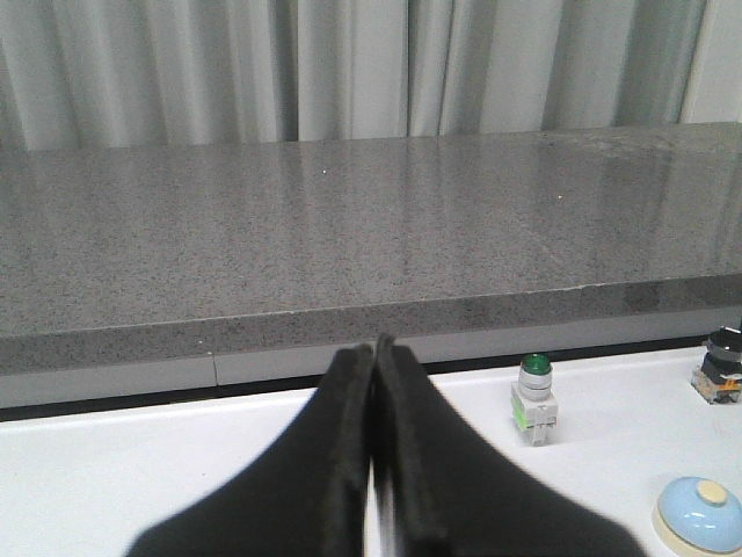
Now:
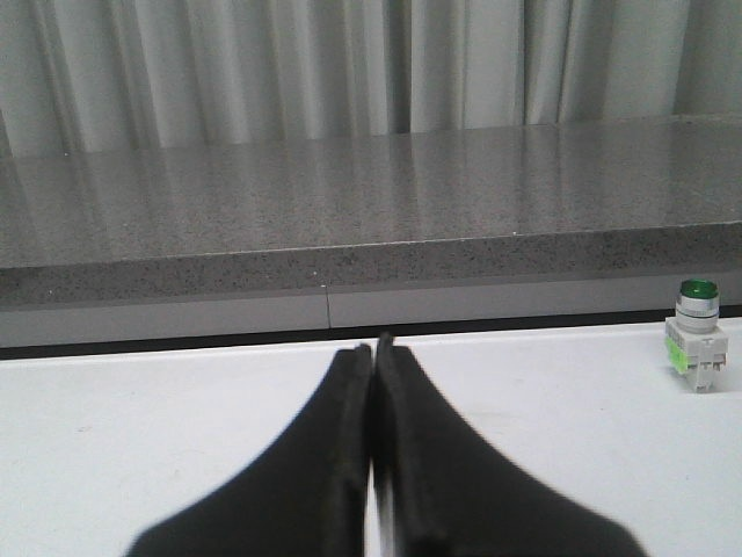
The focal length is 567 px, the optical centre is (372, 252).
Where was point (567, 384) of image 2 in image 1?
hidden
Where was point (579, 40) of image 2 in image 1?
[458, 57]
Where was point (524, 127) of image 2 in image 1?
[408, 139]
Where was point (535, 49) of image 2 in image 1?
[418, 64]
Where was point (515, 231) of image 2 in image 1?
[390, 297]
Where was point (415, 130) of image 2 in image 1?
[304, 138]
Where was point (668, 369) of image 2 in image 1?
[512, 422]
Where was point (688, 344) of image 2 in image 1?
[526, 410]
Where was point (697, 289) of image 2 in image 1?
[535, 367]
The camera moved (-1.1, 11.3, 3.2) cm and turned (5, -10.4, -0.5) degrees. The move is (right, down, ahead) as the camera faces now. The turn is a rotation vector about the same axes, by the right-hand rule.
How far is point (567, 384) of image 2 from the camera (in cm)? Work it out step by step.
Same point in image 1: hidden, so can't triangulate
Estimated depth: about 45.3 cm
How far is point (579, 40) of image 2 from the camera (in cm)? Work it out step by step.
Same point in image 1: (458, 57)
Lens distortion: small
Corrected for the turn = (458, 57) rotated by (-5, 10.4, 0.5) degrees = (565, 105)
Disparity in y = 105 - 40 = 65 px
Pixels from centre = 105 - 252 = -147 px
Depth = (focal length * move down - pixels from centre * move ahead) / disparity = (567 * 11.3 - (-147) * 3.2) / 65 = (6407.1 - (-470.4)) / 65 = 6877.5 / 65 = 105.8 cm
